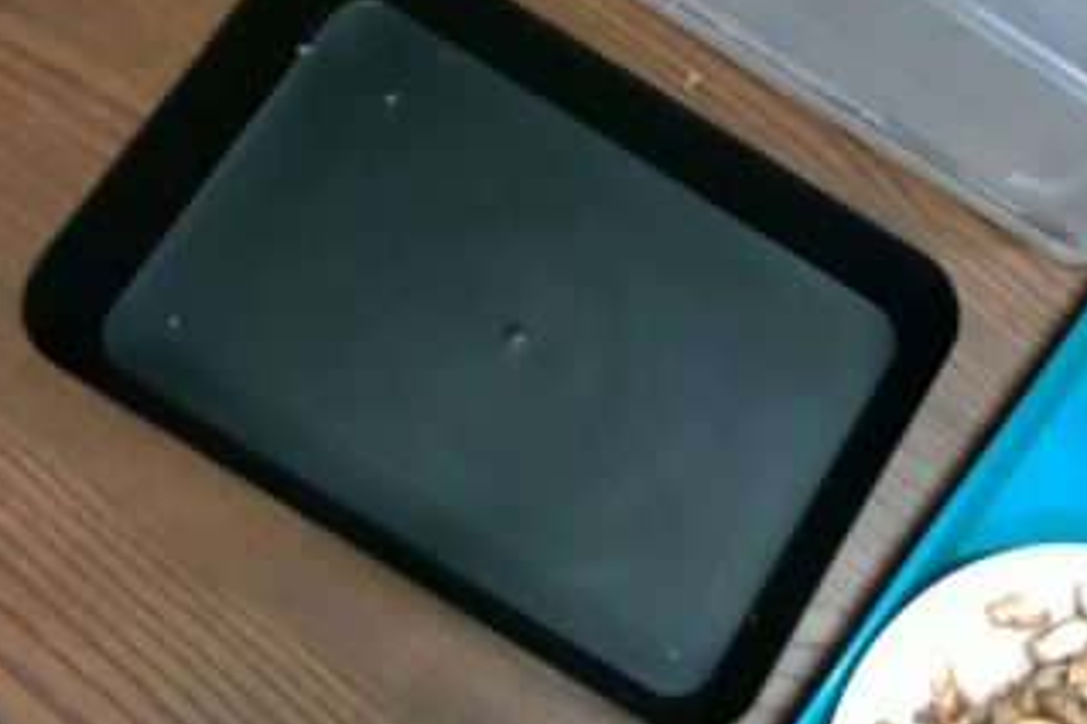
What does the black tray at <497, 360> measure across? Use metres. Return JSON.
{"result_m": 0.19}
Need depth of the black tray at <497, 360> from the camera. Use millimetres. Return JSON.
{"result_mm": 397}
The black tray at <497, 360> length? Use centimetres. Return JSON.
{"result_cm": 28}
